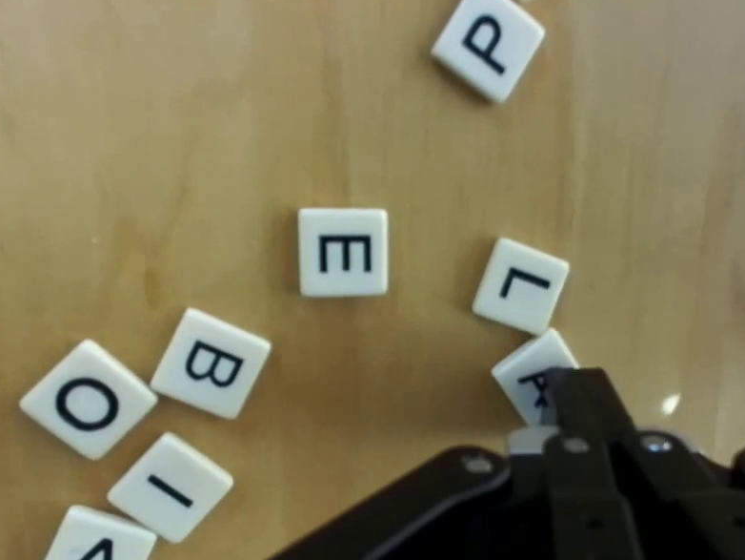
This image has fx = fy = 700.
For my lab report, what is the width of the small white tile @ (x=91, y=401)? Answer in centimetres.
1.9 centimetres
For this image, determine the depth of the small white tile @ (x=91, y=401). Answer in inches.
5.5 inches from the camera.
